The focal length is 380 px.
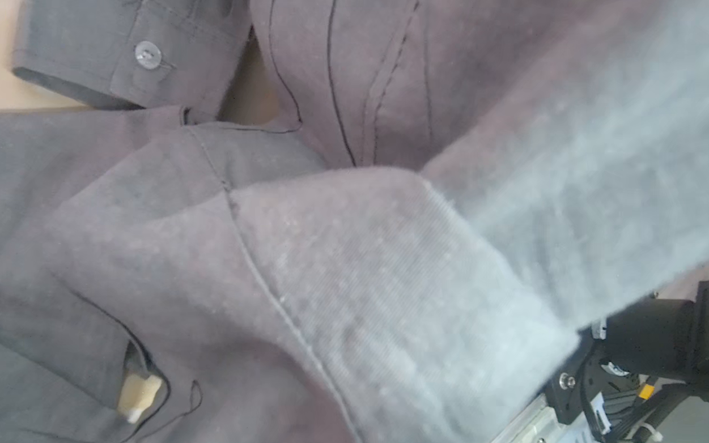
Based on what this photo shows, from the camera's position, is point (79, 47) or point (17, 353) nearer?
point (17, 353)

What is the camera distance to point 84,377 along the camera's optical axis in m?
0.157

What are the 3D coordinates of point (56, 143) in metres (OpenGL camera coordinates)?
(-0.136, 0.033, -0.165)

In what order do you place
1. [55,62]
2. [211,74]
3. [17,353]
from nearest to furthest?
[17,353]
[55,62]
[211,74]

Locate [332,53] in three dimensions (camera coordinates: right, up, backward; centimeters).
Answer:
(-0.9, 5.9, -15.2)

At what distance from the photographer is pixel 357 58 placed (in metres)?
0.144

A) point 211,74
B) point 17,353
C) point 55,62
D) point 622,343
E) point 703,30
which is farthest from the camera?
point 622,343

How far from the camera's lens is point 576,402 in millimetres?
338

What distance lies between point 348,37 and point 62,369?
179 millimetres

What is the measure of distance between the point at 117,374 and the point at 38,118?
115 mm

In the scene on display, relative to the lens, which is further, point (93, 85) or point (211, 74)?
point (211, 74)

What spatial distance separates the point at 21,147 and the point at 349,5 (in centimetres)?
15.1

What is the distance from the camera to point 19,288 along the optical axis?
0.150 m

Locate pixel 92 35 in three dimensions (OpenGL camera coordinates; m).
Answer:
(-0.127, 0.083, -0.179)

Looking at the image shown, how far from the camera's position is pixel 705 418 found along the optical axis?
0.482 metres

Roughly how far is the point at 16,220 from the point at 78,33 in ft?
0.286

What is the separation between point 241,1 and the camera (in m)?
0.222

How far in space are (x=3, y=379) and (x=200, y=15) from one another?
0.627 feet

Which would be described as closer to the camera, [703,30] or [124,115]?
[703,30]

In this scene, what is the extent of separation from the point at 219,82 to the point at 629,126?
0.193 meters

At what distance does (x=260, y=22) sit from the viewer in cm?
17.7

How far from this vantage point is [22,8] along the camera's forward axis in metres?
0.165

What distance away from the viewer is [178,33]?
202mm
